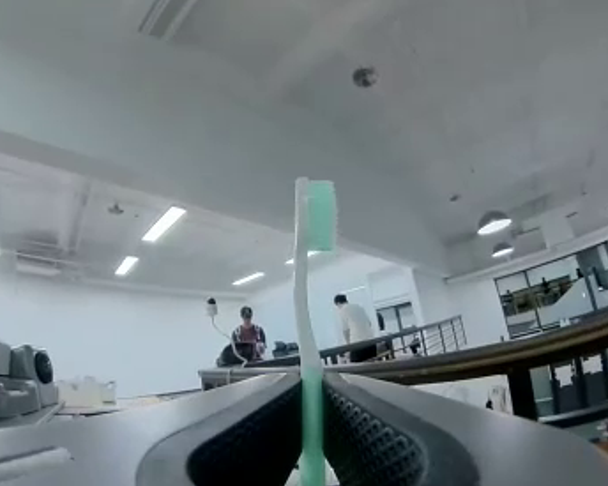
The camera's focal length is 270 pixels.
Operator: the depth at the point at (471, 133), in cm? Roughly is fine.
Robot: The point at (471, 133) sits about 297 centimeters away.
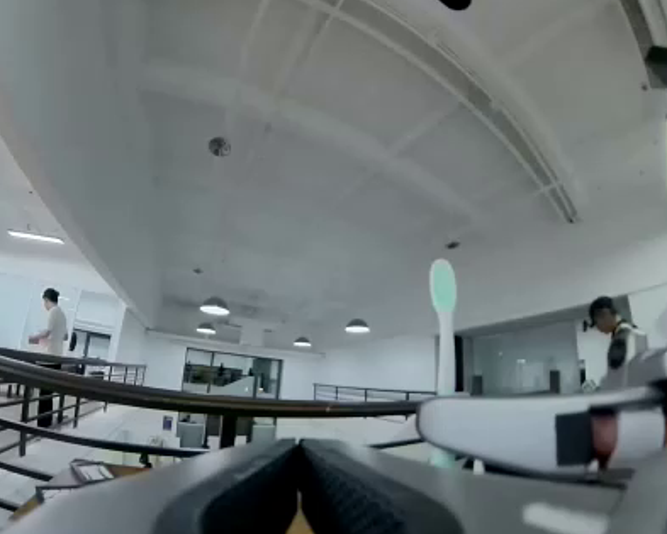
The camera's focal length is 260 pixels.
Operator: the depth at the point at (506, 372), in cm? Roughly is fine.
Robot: The point at (506, 372) sits about 487 centimeters away.
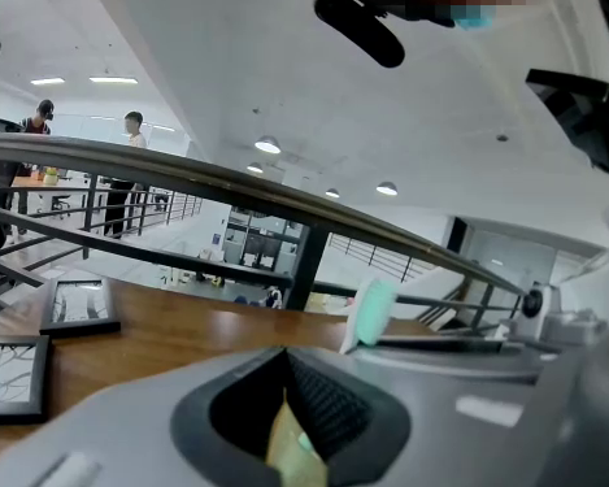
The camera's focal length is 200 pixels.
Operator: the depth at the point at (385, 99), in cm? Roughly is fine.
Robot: The point at (385, 99) sits about 277 centimeters away.
